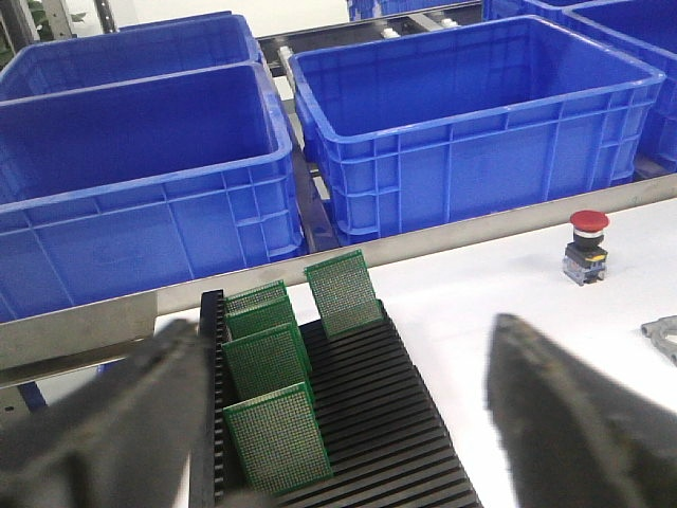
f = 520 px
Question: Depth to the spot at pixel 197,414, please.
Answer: 4.4 inches

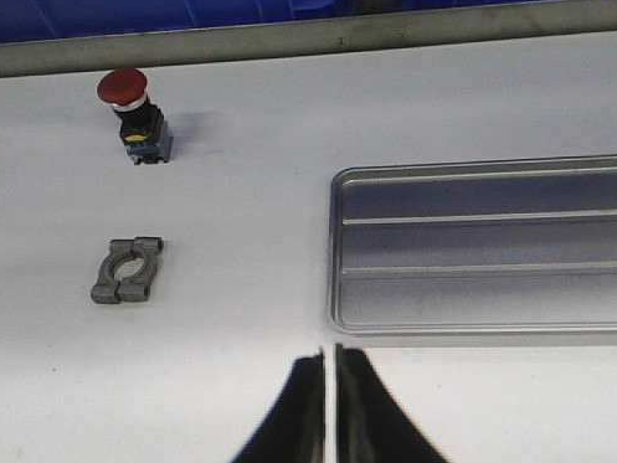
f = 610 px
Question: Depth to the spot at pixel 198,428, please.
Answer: 14.8 inches

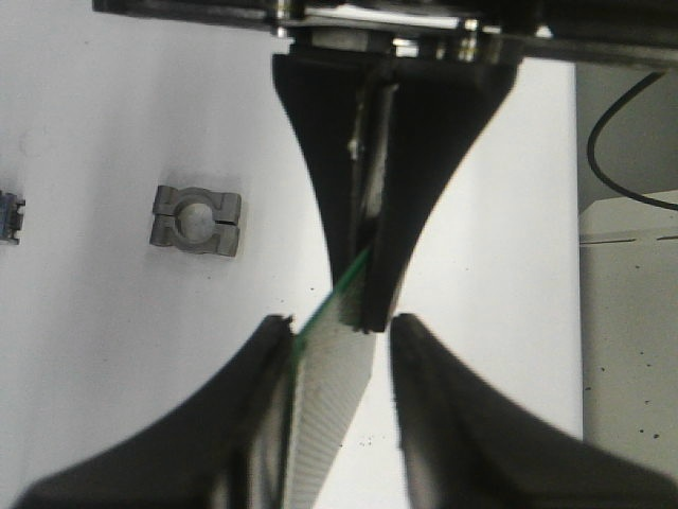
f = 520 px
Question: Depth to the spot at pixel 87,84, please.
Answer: 13.6 inches

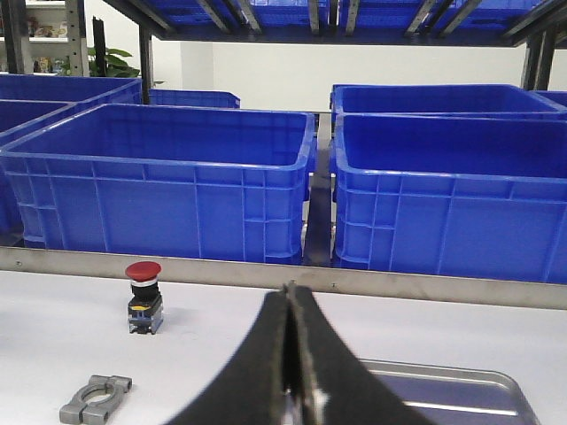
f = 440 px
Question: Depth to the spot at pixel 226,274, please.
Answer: 24.0 inches

